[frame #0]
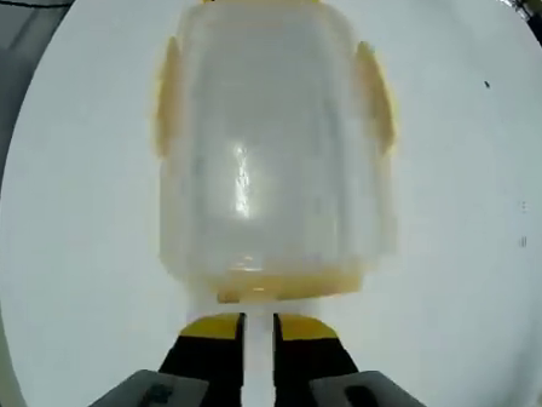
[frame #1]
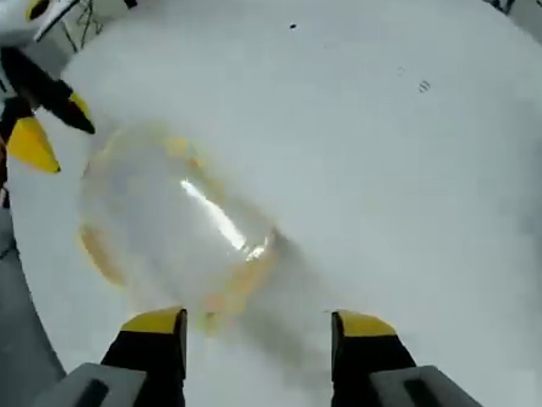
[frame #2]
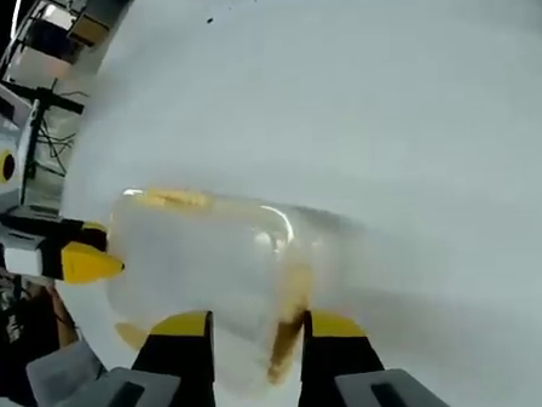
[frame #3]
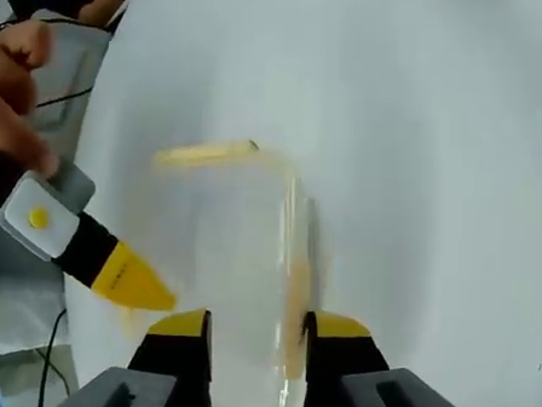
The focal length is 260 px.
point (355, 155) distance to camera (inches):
7.3
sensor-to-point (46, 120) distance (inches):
9.6
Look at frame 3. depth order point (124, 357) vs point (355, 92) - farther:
point (124, 357)
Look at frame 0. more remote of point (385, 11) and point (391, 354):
point (385, 11)
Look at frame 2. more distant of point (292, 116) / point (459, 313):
point (292, 116)
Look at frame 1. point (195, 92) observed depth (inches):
12.0
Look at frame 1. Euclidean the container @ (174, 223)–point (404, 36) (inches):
16.4
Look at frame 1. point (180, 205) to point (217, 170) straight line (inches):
2.1
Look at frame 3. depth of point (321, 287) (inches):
7.1
